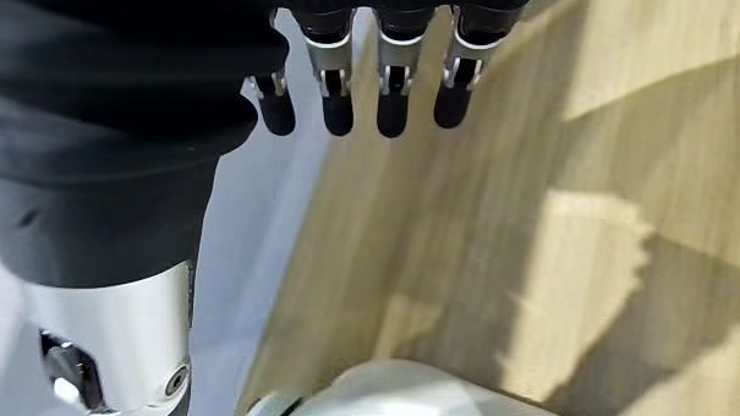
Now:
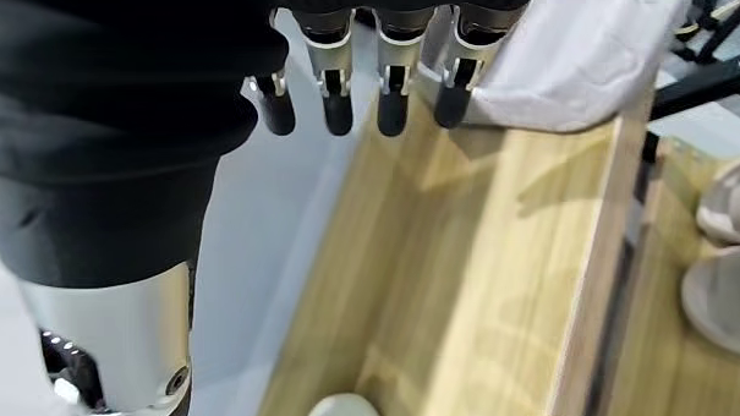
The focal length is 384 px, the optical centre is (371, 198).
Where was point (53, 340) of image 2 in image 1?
on the gripper
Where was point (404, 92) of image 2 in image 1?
on the gripper
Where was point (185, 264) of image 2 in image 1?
on the gripper
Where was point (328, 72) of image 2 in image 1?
on the gripper
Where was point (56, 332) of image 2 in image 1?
on the gripper
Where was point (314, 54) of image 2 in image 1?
on the gripper
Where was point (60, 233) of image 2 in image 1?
on the gripper
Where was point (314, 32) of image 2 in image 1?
on the gripper
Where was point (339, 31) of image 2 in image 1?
on the gripper
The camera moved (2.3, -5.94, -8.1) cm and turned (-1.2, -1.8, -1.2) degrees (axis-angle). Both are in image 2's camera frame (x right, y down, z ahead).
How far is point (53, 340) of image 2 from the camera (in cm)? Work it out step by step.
Match in image 1: it moves with the camera, so can't triangulate
Depth ≈ 6.3 cm
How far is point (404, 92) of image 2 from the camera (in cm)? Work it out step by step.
Match in image 1: it moves with the camera, so can't triangulate
Depth ≈ 16.3 cm
